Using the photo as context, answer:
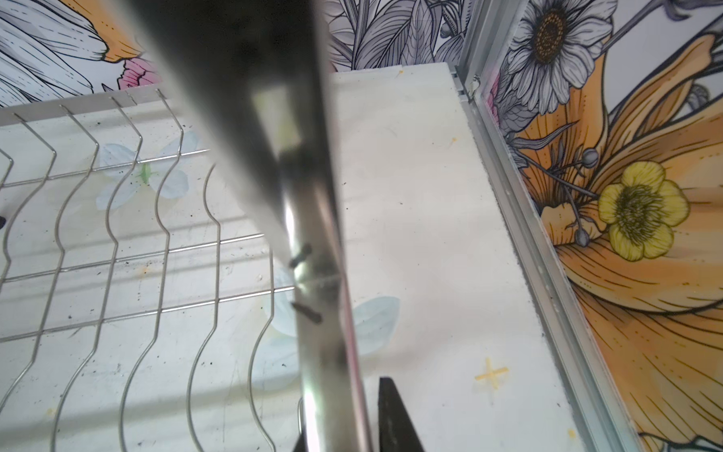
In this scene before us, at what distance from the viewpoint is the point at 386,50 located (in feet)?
1.12

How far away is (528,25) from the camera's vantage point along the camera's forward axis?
0.28m

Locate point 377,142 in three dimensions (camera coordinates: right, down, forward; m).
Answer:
(0.016, -0.078, 0.281)

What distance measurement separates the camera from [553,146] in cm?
26.7

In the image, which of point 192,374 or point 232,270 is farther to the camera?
point 232,270

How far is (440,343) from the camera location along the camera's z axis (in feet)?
0.64

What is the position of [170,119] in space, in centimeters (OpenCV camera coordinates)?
(-21.2, -11.0, 30.2)

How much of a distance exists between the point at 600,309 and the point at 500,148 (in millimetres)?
190

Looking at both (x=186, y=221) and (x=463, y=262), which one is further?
(x=186, y=221)

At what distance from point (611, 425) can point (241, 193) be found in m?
0.36

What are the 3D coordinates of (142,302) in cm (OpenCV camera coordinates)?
(-17.5, 5.7, 21.0)

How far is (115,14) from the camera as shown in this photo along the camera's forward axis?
27.3cm

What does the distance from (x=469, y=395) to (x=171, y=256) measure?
0.25 meters

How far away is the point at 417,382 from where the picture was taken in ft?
0.60

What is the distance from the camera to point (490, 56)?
0.33 m

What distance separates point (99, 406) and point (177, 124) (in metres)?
0.25

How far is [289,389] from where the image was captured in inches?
7.15

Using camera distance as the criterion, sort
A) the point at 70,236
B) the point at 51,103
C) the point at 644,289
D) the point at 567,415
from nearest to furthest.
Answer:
the point at 567,415 → the point at 644,289 → the point at 70,236 → the point at 51,103

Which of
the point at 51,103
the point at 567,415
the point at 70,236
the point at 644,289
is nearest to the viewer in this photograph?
the point at 567,415

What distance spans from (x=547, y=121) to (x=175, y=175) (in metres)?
0.37

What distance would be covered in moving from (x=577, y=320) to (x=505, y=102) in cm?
23.7

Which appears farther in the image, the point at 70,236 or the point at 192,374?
the point at 70,236

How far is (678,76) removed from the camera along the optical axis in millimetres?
169
